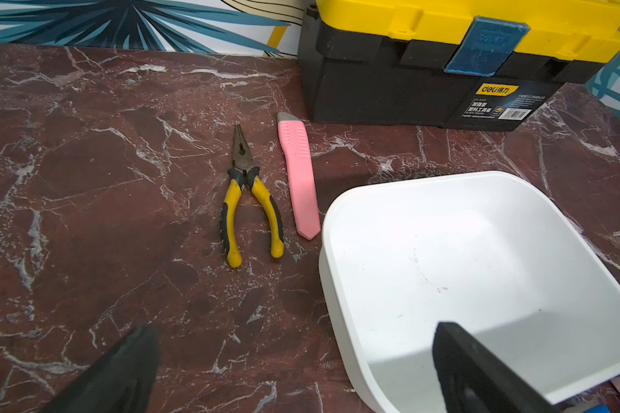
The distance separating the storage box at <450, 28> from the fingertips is 11.9 in.
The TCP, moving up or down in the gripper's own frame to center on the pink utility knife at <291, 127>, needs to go 1.1 in down.
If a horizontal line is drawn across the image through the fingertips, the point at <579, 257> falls above it.
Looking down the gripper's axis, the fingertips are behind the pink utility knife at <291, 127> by 10.8 in.
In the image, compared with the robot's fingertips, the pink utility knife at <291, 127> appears higher.
